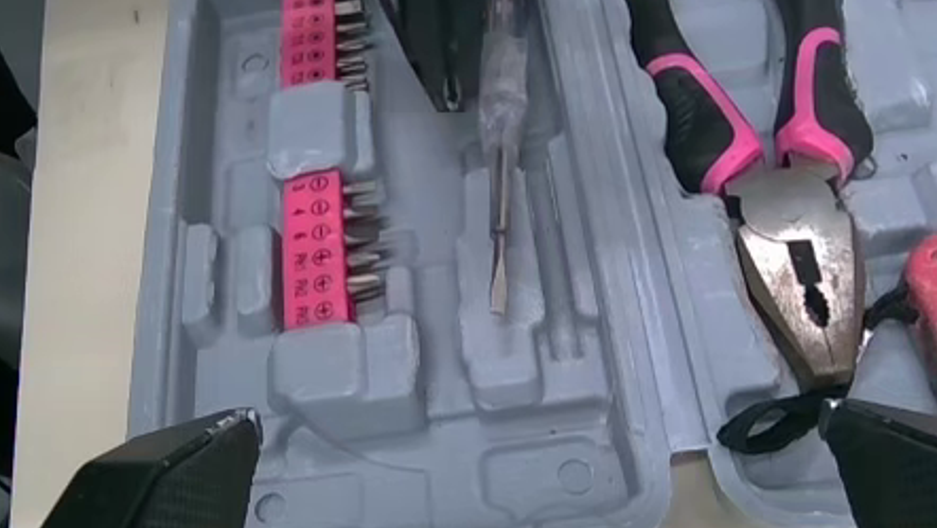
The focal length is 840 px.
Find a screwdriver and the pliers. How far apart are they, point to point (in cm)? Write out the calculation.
Screwdriver: pixel (503, 104), depth ≈ 22.3 cm
Pliers: pixel (800, 253), depth ≈ 19.1 cm
Difference in the image plane ≈ 7.9 cm
Depth difference = 22.3 - 19.1 = 3.2 cm
Total distance = √(difference in the image plane² + depth difference²) = √(7.9² + 3.2²) = 8.5 cm
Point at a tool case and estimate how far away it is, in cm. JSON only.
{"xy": [450, 440], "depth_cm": 19.2}
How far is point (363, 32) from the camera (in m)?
0.247
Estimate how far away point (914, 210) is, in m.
0.195
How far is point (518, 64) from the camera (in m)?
0.228
